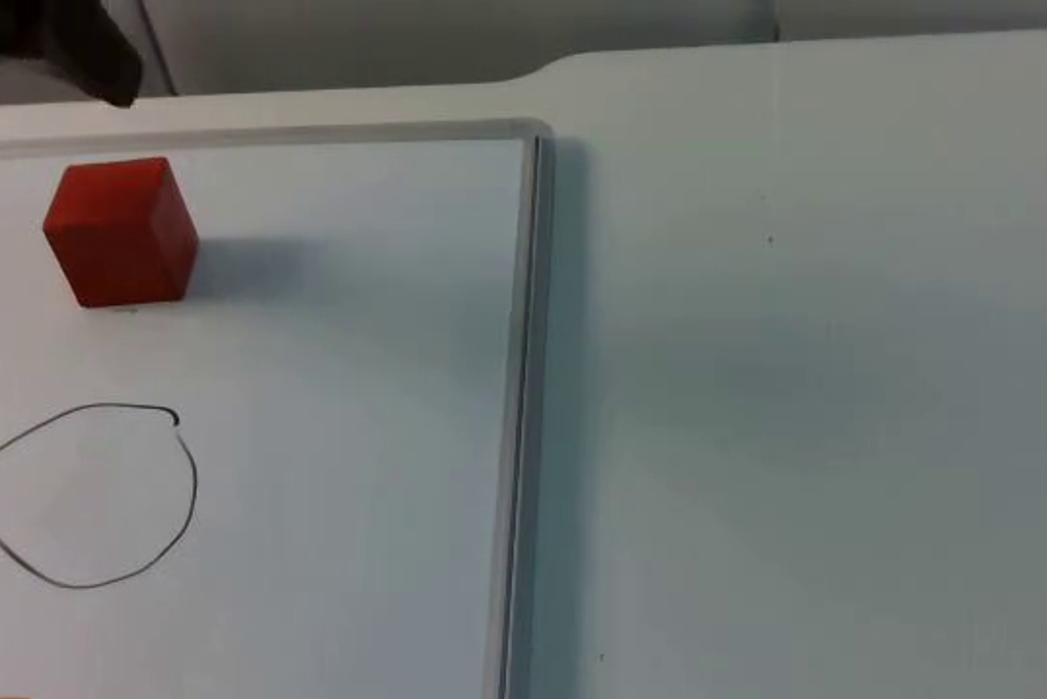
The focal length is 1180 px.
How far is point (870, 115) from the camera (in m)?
0.661
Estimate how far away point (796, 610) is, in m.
0.451
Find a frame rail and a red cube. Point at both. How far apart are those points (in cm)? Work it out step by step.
Frame rail: pixel (522, 431), depth ≈ 51.3 cm
Red cube: pixel (119, 232), depth ≈ 54.9 cm
Difference in the image plane ≈ 20.8 cm
Depth difference = 54.9 - 51.3 = 3.6 cm
Straight-line distance = √(difference in the image plane² + depth difference²) = √(20.8² + 3.6²) = 21.1 cm
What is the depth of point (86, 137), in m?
0.685
